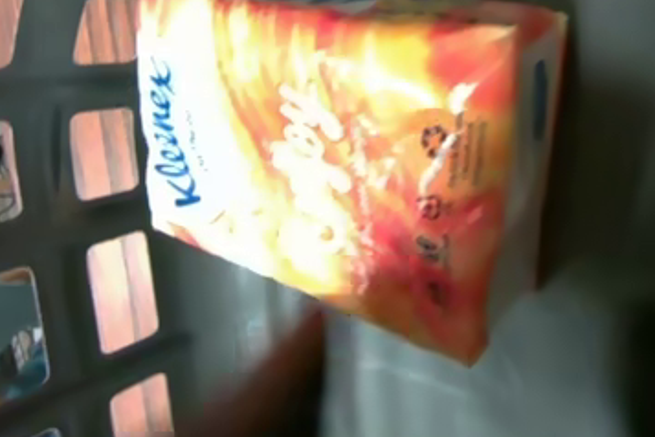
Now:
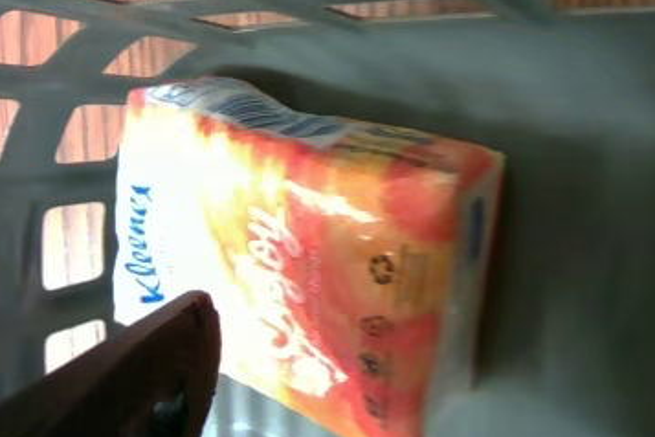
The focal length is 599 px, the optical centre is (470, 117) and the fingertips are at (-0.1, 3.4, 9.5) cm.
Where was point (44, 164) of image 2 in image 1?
[63, 64]
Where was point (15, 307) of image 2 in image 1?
[50, 217]
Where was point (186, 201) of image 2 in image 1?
[210, 88]
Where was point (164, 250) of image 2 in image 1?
[194, 145]
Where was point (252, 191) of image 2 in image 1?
[280, 69]
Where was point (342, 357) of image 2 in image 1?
[396, 244]
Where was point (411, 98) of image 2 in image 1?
out of view
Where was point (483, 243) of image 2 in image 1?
[547, 119]
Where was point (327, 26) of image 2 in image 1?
out of view
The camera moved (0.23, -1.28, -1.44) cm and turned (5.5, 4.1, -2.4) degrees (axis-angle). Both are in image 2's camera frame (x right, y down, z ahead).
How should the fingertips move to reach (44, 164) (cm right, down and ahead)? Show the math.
In image 1: (63, 64)
Lens distortion: small
Without the rotation = (63, 64) rotated by (-5.5, -4.1, 2.4) degrees = (1, 102)
Parallax in y = 102 - 164 = -62 px
Pixels from centre = 102 - 117 = -15 px
Depth = (focal length * move down - pixels from centre * move ahead) / parallax = (599 * (-1.28) - (-15) * (-1.44)) / (-62) = (-766.72 - 21.6) / (-62) = -788.32 / (-62) = 12.7 cm
Right of the camera = (x - centre x) * depth / focal length = (44 - 470) * 12.7 / 599 = -9.0 cm
Down from the camera = (y - centre y) * depth / focal length = (164 - 117) * 12.7 / 599 = 1.0 cm
From the fingertips = (right, down, depth) - fingertips = (-9.0, 1.0, 12.7) - (-0.1, 3.4, 9.5) = (-8.9, -2.4, 3.2) cm
If I closed now, would that point be between the fingertips? no
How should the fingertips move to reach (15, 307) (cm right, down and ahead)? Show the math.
In image 1: (50, 217)
Lens distortion: small
Without the rotation = (50, 217) rotated by (-5.5, -4.1, 2.4) degrees = (-33, 265)
Parallax in x = -33 - 15 = -48 px
Pixels from centre = -33 - 470 = -503 px
Depth = (focal length * move right - pixels from centre * move ahead) / parallax = (599 * 0.23 - (-503) * (-1.44)) / (-48) = (137.77 - 724.32) / (-48) = -586.55 / (-48) = 12.2 cm
Right of the camera = (x - centre x) * depth / focal length = (15 - 470) * 12.2 / 599 = -9.3 cm
Down from the camera = (y - centre y) * depth / focal length = (307 - 117) * 12.2 / 599 = 3.9 cm
From the fingertips = (right, down, depth) - fingertips = (-9.3, 3.9, 12.2) - (-0.1, 3.4, 9.5) = (-9.2, 0.5, 2.7) cm
If I closed now, would that point be between the fingertips? no
